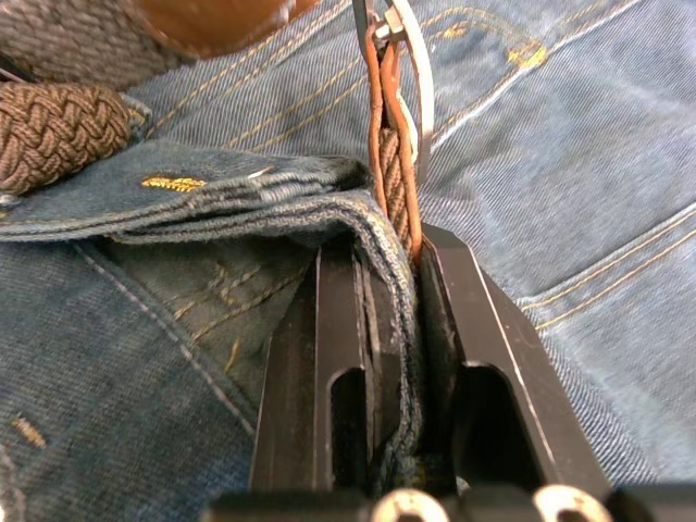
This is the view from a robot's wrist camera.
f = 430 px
distance from camera to the surface at (232, 385)	9 cm
measured depth of the surface at (614, 287)	12 cm
straight-line distance the surface at (16, 291) to the surface at (674, 165)	20 cm
closer to viewer the surface at (244, 395) vs the surface at (674, 165)	the surface at (244, 395)
Euclidean the surface at (568, 255)–the surface at (244, 395)	10 cm
